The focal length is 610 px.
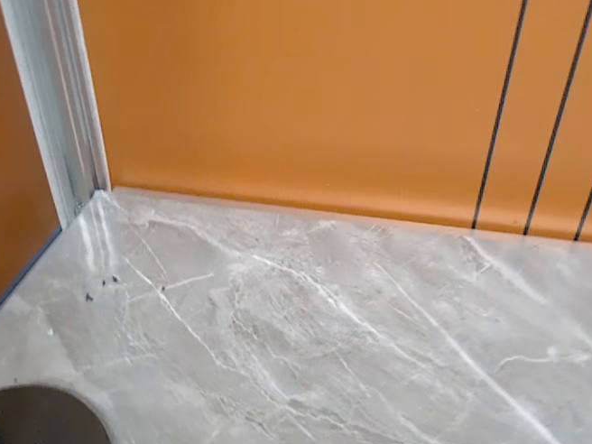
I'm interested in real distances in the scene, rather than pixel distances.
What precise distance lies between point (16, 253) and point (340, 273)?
25.1 cm

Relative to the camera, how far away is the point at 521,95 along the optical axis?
17.80 inches

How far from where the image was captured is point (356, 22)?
44.8 centimetres

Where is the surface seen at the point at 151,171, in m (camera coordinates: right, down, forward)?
(-0.134, -0.041, 0.545)

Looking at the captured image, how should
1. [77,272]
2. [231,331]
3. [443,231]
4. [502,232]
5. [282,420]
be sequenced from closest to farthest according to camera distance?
[282,420] → [231,331] → [77,272] → [443,231] → [502,232]

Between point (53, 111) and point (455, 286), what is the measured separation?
1.105 feet

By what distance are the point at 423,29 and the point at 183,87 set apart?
18.6cm

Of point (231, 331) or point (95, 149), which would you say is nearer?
point (231, 331)

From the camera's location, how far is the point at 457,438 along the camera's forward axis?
0.324 m

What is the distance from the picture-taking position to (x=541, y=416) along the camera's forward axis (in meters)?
0.338

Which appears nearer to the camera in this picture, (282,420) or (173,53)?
(282,420)

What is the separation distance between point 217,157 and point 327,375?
23.2 cm

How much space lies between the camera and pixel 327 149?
0.502m

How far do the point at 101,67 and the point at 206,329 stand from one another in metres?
0.240

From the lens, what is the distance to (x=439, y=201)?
0.507 m

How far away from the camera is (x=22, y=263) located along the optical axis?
1.503 ft

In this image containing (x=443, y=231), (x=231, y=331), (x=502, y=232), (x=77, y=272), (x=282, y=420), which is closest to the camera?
(x=282, y=420)

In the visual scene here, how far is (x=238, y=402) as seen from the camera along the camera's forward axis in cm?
33.8

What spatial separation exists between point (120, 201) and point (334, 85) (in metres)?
0.195

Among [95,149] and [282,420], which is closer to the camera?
[282,420]

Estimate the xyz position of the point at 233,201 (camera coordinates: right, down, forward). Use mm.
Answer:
(-58, -15, 532)

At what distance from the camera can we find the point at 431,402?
0.343m

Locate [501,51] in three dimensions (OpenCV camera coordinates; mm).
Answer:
(132, -102, 440)
